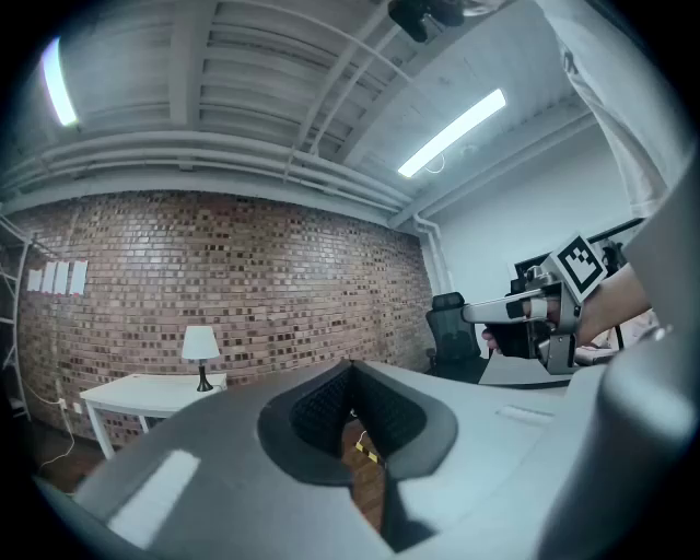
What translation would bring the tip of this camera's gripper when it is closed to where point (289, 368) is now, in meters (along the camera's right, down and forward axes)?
(-0.514, 0.705, 1.146)

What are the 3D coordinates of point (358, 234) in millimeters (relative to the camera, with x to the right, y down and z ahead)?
(120, -583, 2112)

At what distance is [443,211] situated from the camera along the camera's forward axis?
8.220 feet

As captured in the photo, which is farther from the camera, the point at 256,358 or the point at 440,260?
the point at 440,260

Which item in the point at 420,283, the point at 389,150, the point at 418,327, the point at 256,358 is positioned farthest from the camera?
the point at 420,283

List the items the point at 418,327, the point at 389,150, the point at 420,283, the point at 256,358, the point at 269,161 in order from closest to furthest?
the point at 256,358, the point at 269,161, the point at 389,150, the point at 418,327, the point at 420,283

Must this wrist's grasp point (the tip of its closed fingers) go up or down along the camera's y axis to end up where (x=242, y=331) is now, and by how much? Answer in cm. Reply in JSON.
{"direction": "down", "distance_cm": 36.7}

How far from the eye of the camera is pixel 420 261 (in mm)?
2778

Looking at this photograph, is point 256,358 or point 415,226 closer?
point 256,358

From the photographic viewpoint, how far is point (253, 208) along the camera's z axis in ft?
4.724

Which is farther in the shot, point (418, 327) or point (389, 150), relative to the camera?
point (418, 327)

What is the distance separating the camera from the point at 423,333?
2.332 m

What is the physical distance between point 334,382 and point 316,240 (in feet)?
5.803

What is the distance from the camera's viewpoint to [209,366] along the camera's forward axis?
92.8 centimetres

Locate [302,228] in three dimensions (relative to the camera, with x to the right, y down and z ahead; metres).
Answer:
(-0.500, -0.549, 1.693)

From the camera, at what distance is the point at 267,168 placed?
141.8 cm

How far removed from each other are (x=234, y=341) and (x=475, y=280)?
2971 mm

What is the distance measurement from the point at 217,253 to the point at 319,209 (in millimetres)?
1217

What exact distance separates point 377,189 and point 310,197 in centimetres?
91.6

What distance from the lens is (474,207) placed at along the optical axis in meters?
2.092

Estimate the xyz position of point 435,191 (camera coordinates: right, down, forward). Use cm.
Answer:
(120.9, -121.5, 198.5)

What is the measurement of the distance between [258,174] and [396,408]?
2.208 metres

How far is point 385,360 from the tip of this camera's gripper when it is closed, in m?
1.978

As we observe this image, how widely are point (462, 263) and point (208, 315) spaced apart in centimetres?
313.4

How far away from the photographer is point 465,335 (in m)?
1.448

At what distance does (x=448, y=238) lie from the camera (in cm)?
243.4

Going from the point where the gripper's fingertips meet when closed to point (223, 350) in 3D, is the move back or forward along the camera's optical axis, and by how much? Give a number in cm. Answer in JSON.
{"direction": "forward", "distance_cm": 91.5}
